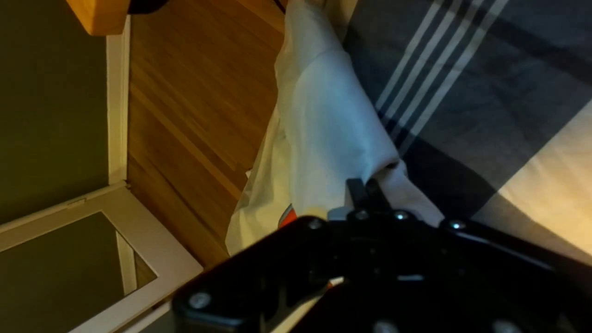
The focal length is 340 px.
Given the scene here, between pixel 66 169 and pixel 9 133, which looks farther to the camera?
pixel 66 169

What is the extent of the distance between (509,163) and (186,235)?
2.094 metres

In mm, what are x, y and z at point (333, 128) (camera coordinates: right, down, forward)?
(20, -23, 196)

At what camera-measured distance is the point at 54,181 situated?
202.3 centimetres

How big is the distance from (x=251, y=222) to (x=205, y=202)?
4.856 ft

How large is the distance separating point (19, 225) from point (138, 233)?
2.081 feet

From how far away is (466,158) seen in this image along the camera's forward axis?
0.707ft

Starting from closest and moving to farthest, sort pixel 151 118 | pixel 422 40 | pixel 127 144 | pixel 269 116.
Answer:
1. pixel 422 40
2. pixel 269 116
3. pixel 151 118
4. pixel 127 144

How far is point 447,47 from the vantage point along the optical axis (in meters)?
0.200

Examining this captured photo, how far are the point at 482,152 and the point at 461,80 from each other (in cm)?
4.6

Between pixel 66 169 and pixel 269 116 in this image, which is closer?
pixel 269 116

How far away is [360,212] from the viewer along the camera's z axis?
12.9cm

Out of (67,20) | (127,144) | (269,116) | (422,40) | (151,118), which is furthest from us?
(127,144)

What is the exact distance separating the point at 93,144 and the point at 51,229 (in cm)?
54.5

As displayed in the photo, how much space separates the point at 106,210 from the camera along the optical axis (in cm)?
219.8

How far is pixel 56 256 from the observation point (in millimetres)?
2028

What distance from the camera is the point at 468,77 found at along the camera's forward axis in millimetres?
198

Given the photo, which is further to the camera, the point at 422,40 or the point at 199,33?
the point at 199,33

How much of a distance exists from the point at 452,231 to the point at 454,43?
12.9cm

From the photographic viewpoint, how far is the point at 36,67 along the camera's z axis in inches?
59.95

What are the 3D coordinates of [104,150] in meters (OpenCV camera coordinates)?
(-1.223, -0.108, 2.137)

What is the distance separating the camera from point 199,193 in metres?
1.800

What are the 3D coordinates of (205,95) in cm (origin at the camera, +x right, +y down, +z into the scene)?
(-40.2, -31.3, 145.9)
